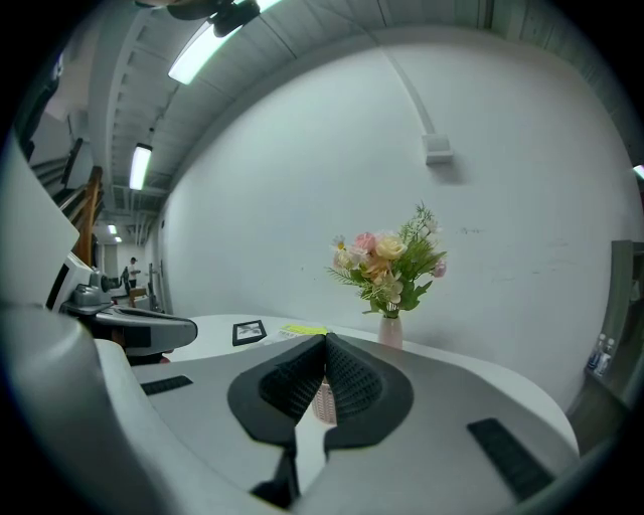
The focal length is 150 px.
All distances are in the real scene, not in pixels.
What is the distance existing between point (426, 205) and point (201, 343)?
87.5 centimetres

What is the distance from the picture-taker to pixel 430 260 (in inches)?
10.40

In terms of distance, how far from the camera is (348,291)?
537mm

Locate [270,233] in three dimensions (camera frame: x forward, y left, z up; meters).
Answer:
(0.700, 0.258, 0.119)

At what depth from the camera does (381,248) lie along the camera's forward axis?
21.4 centimetres

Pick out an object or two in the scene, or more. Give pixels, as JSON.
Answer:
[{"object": "holder", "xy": [324, 403]}]

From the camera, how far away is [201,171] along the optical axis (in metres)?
1.141

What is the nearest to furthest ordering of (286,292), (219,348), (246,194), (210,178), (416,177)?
(219,348), (416,177), (286,292), (246,194), (210,178)

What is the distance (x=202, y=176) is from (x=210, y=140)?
1.454ft

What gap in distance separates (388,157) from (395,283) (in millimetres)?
484

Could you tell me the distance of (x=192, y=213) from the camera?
1.193m

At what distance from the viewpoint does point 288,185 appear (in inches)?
25.59

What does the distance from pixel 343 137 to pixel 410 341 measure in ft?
2.670

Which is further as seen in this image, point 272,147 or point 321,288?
point 272,147

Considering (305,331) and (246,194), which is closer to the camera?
(305,331)

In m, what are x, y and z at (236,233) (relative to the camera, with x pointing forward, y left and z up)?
(0.823, 0.514, 0.147)

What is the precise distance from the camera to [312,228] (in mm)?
599

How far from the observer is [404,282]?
228 mm
